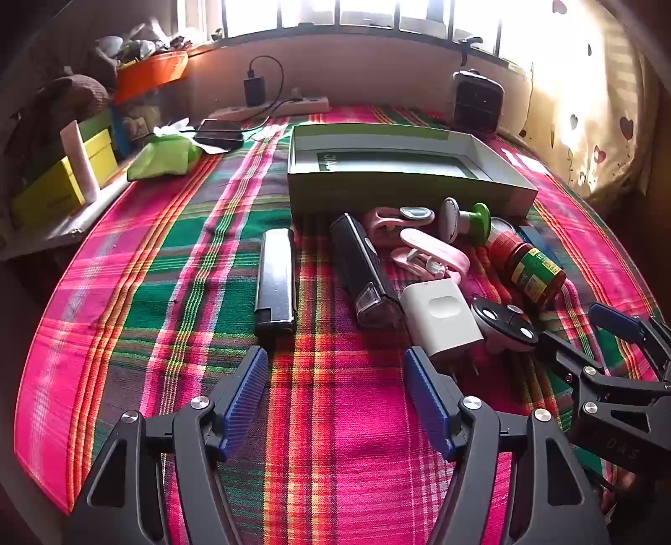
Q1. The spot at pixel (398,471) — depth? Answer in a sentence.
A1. Measured from the camera, the spot at pixel (398,471) is 8.8 centimetres away.

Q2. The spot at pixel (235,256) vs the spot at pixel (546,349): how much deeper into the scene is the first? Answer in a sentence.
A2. The spot at pixel (235,256) is farther from the camera than the spot at pixel (546,349) by 6.2 centimetres.

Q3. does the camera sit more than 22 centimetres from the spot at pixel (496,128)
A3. Yep.

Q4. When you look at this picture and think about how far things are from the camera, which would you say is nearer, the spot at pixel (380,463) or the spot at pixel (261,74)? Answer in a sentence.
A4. Depth-wise, of the spot at pixel (380,463) and the spot at pixel (261,74), the nearer is the spot at pixel (380,463).

